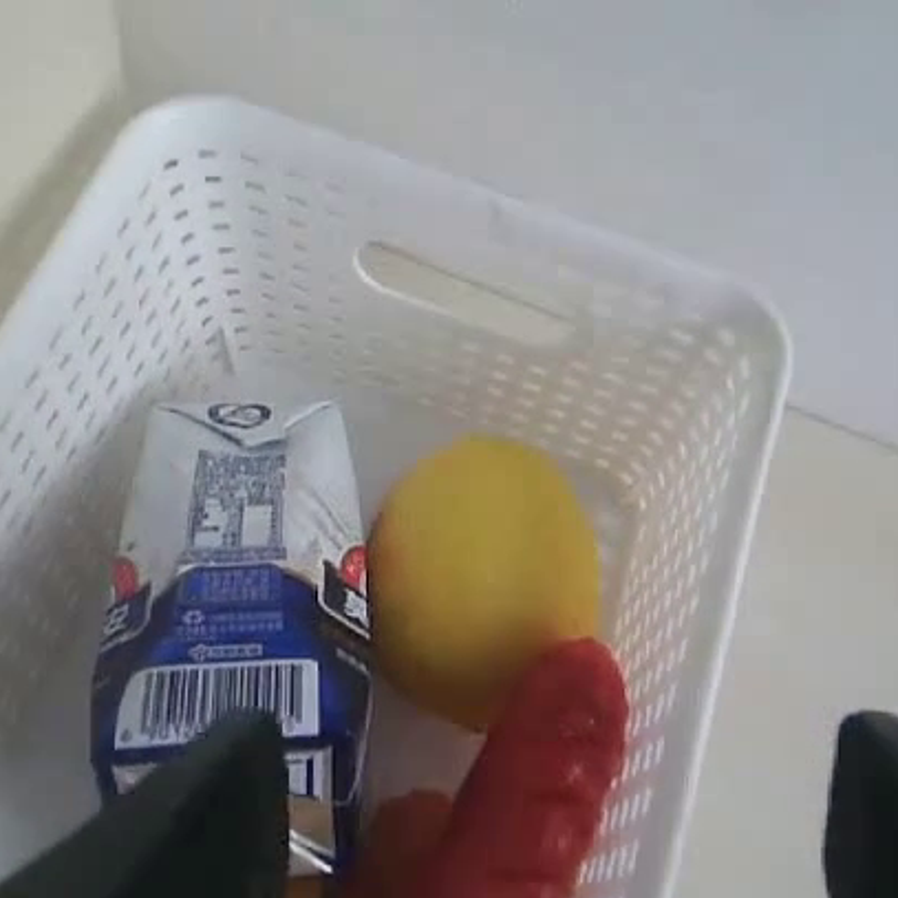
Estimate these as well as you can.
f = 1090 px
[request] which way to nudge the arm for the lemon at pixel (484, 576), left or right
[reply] From what I can see, left.
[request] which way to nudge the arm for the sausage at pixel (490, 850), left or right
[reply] From what I can see, left.
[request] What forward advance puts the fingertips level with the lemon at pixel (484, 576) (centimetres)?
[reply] 11.9 centimetres or so.
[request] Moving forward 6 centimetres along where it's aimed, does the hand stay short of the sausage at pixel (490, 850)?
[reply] yep
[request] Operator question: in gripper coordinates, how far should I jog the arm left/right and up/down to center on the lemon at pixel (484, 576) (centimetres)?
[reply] Move the gripper 1.5 centimetres left and 3.0 centimetres down.
